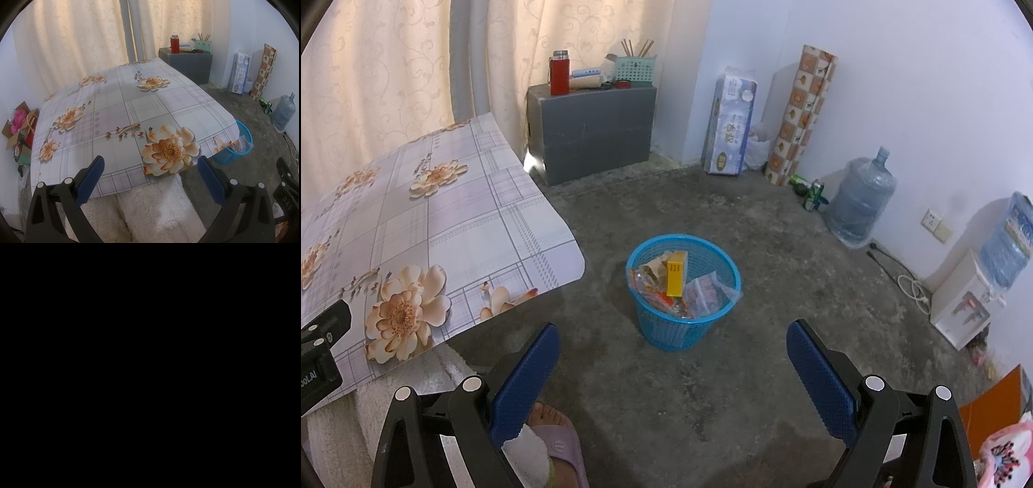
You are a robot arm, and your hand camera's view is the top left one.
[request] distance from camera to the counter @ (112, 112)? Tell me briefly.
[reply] The counter @ (112, 112) appears at a camera distance of 30 cm.
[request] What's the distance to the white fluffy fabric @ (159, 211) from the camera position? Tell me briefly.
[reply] The camera sees the white fluffy fabric @ (159, 211) at a depth of 15 cm.
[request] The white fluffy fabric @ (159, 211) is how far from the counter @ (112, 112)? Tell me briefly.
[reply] The distance from the counter @ (112, 112) to the white fluffy fabric @ (159, 211) is 26 cm.
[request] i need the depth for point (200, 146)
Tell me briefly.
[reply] Seen from the camera, point (200, 146) lies at a depth of 21 cm.
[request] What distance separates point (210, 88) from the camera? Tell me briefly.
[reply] Seen from the camera, point (210, 88) lies at a depth of 112 cm.
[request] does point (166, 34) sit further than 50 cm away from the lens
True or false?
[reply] true
